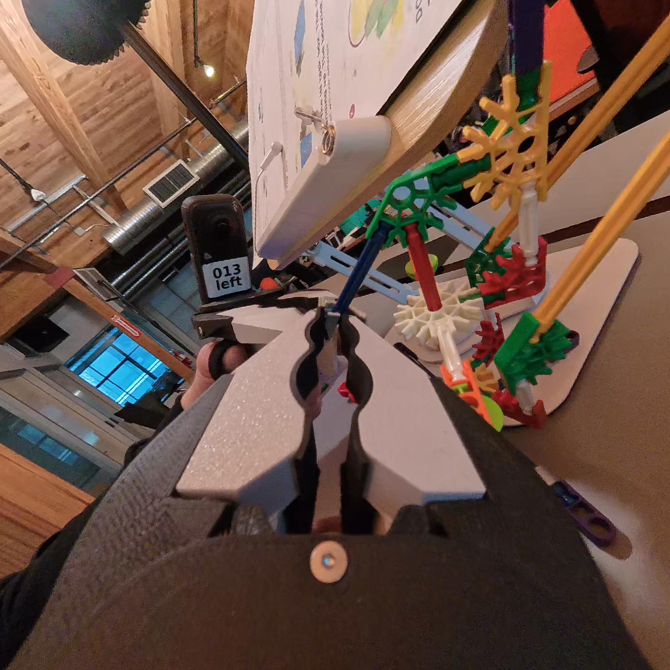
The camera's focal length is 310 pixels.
- the table @ (647, 477) camera depth (centimeters): 12.4
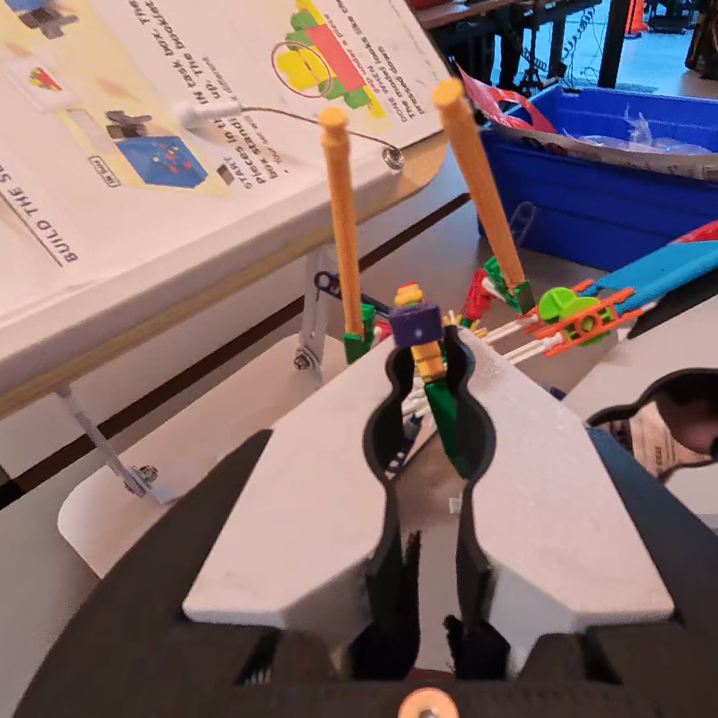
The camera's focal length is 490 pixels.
- pixel (706, 557) camera depth (centimeters): 6.2
